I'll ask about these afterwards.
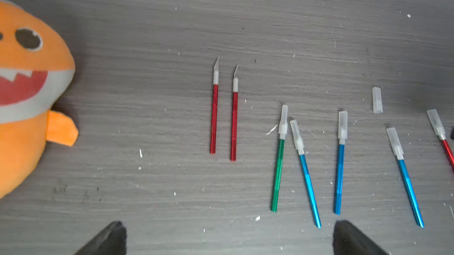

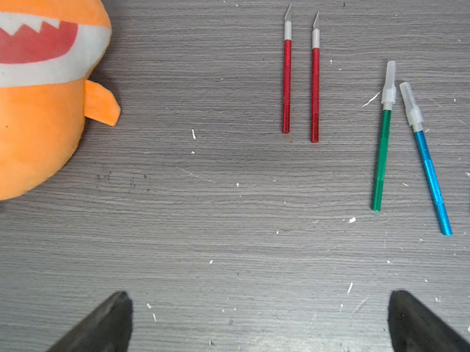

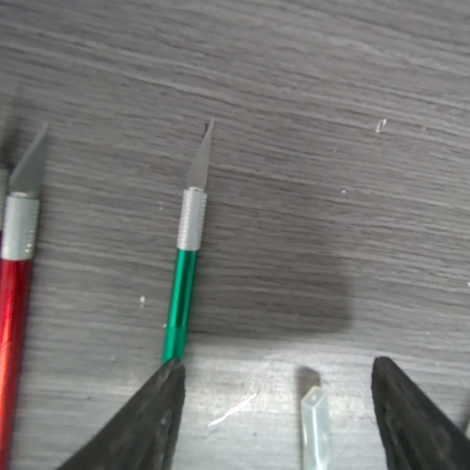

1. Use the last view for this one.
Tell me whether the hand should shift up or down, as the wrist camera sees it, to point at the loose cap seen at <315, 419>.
Down
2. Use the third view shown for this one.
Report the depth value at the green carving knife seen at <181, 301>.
Roughly 9.6 cm
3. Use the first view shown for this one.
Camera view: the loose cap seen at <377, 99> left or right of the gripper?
Right
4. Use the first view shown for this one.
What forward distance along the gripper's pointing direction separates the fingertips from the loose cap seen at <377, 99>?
Roughly 26.4 cm
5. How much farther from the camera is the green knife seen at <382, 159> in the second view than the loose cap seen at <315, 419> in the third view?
15.6 cm
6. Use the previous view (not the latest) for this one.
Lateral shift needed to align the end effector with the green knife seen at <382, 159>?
Right: 12.3 cm
